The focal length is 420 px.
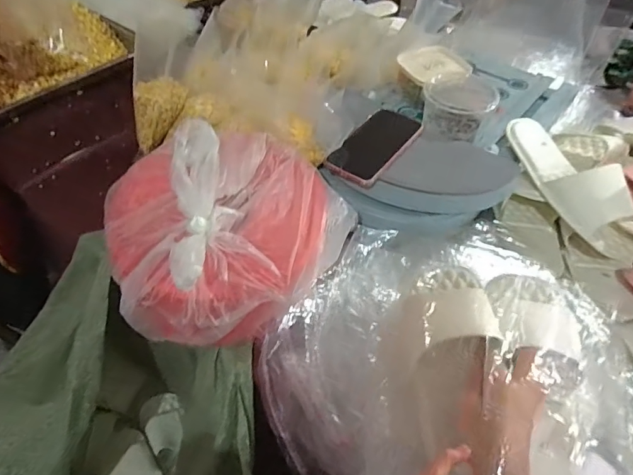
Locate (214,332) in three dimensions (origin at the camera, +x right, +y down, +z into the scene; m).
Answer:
(-0.114, 0.106, 0.462)

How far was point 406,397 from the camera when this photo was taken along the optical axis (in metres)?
0.460

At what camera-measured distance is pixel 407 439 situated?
43.6 centimetres

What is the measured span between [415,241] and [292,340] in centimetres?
21.9

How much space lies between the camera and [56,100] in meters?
0.777

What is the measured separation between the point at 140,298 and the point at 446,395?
1.077 ft

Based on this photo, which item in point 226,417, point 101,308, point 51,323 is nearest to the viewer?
point 226,417

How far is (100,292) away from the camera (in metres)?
0.581

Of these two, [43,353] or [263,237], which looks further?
[43,353]

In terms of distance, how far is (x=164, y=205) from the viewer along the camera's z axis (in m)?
0.450

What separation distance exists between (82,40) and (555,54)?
97.8 cm

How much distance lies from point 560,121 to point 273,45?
56.5 cm

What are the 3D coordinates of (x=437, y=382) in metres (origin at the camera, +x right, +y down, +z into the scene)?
(0.124, 0.151, 0.448)

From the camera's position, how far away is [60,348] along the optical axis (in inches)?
25.71

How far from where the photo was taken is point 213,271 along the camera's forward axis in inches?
16.71

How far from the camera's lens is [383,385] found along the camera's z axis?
47.6 cm

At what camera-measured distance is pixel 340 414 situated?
470mm

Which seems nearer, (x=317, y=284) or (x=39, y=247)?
(x=317, y=284)

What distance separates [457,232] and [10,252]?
0.880 meters

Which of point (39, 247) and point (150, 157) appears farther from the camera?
point (39, 247)

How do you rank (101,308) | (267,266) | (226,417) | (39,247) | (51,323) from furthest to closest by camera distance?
(39,247) > (51,323) > (101,308) > (226,417) > (267,266)

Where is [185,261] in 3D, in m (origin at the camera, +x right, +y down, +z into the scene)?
(-0.118, 0.022, 0.372)

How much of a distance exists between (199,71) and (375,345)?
521 millimetres
